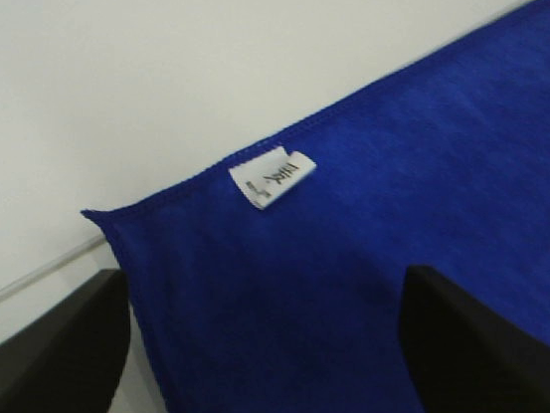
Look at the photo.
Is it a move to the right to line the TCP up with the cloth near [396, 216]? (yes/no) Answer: Yes.
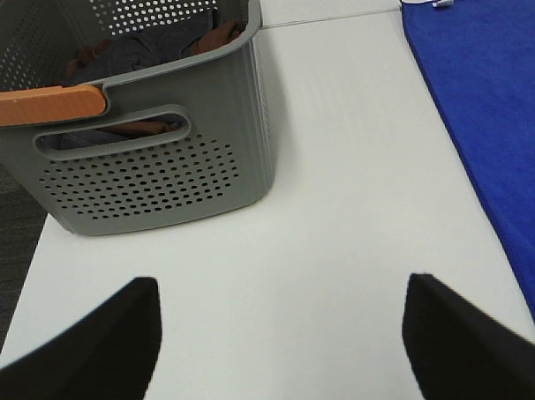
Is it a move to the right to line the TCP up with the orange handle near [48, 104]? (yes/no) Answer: No.
